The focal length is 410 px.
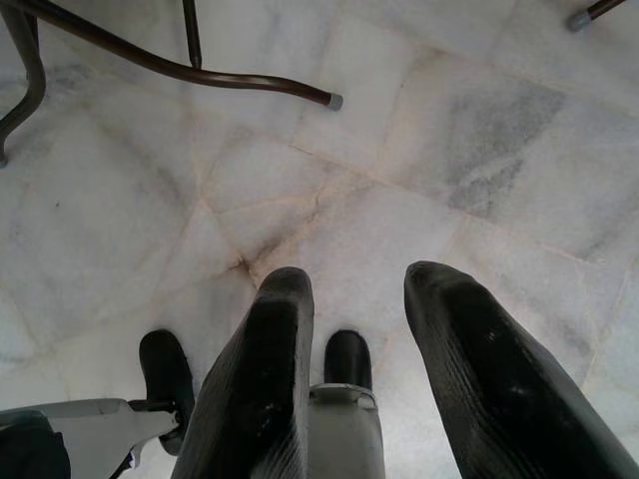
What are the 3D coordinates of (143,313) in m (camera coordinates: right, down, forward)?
(-0.293, 0.126, 0.667)

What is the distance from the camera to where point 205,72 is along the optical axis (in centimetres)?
56.7

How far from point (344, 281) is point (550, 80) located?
18.61 inches

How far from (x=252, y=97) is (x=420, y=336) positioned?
0.684 metres

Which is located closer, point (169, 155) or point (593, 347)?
point (593, 347)

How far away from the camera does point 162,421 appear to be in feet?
1.758

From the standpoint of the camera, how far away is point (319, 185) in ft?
2.188

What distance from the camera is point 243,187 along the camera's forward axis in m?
0.681

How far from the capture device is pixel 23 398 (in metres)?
0.669

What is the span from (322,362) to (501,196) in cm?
38.6

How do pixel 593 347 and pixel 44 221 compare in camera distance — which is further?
pixel 44 221

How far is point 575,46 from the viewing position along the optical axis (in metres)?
0.660

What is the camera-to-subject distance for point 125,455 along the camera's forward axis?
16.89 inches

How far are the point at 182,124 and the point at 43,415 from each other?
0.505 m

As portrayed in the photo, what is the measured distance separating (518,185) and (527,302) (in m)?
0.185

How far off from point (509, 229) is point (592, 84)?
0.277 metres

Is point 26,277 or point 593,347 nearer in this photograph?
point 593,347

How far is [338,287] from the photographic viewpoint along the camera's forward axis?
64.1cm

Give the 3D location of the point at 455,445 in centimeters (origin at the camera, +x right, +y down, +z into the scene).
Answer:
(2.3, 3.5, 6.8)

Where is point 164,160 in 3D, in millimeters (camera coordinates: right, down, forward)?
(-272, -136, 703)

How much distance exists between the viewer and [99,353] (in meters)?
0.665
